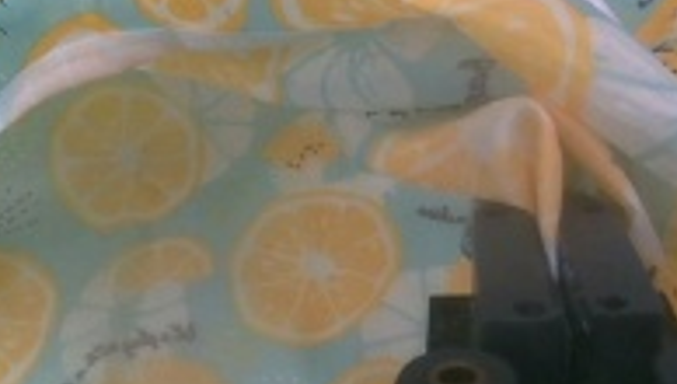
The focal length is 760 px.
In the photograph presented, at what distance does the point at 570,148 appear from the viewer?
4.53 inches

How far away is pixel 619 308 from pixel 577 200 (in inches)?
1.35

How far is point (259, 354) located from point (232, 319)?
0.012 m

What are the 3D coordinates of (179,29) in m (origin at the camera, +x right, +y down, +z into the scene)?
(-0.033, -0.034, 0.170)

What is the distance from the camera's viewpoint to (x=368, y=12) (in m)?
0.136

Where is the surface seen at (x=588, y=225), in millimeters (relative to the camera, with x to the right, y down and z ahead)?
(33, 4, 97)

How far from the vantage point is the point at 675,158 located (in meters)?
0.112

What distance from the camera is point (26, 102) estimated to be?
182 mm

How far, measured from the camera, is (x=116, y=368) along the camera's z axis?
200mm

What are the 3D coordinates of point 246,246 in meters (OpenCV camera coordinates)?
(-0.022, 0.014, 0.196)

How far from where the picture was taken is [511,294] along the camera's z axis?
0.082 meters

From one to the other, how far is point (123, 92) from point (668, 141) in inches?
4.86

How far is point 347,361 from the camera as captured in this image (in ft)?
0.596

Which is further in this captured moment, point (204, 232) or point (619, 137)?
point (204, 232)

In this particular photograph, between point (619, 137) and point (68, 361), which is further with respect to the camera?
point (68, 361)

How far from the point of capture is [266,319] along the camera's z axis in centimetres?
19.3

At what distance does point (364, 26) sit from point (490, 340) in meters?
0.078

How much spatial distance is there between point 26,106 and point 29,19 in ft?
0.065

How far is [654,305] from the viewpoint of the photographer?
0.076 m
